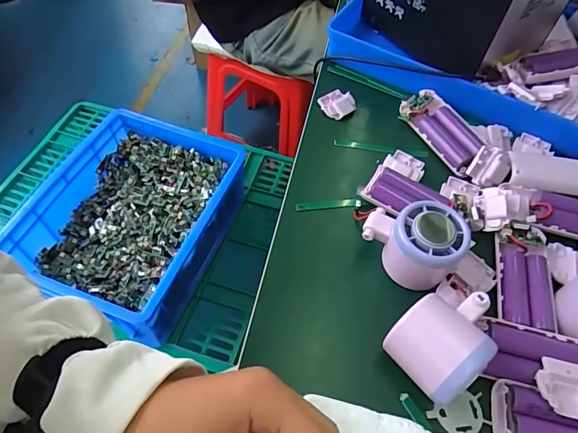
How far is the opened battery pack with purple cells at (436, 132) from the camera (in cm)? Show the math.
Edge pixels: (408, 97), (471, 160)
Actual span ≈ 9.3 cm
Apparent span = √((471 − 408)² + (160 − 97)²) = 89 px
Focal length ≈ 410 px
Depth = focal length × actual span / apparent span = 410 × 9.3 / 89 = 42.8 cm
